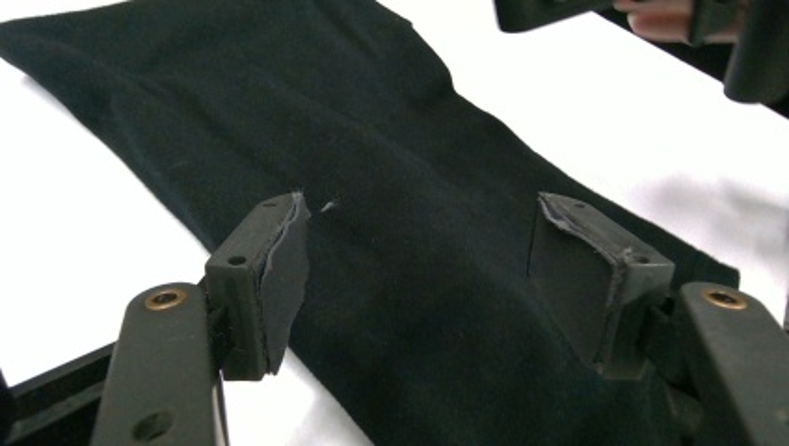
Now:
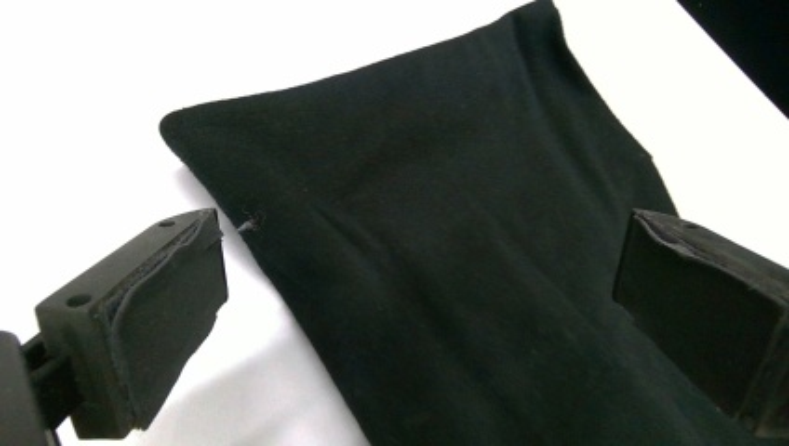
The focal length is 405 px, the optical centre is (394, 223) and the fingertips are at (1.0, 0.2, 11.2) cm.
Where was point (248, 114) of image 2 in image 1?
[53, 22]
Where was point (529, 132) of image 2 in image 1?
[304, 23]
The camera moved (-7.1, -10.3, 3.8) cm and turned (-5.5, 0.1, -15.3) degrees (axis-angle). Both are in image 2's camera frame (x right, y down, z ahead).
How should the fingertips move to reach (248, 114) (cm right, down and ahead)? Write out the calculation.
Same point in image 1: (53, 22)
Lens distortion: small
Without the rotation = (53, 22) rotated by (5.5, -0.1, 15.3) degrees = (104, -120)
Shift in y = -120 - 114 = -234 px
Pixels from centre = -120 - 223 = -343 px
Depth = (focal length · move down - pixels from centre · move ahead) / shift = (405 · (-10.3) - (-343) · 3.8) / (-234) = (-4171.5 - (-1303.4)) / (-234) = -2868.1 / (-234) = 12.3 cm
Right of the camera = (x - centre x) · depth / focal length = (248 - 394) · 12.3 / 405 = -4.4 cm
Down from the camera = (y - centre y) · depth / focal length = (114 - 223) · 12.3 / 405 = -3.3 cm
From the fingertips = (right, down, depth) - fingertips = (-4.4, -3.3, 12.3) - (1.0, 0.2, 11.2) = (-5.4, -3.5, 1.1) cm
Between the fingers? no
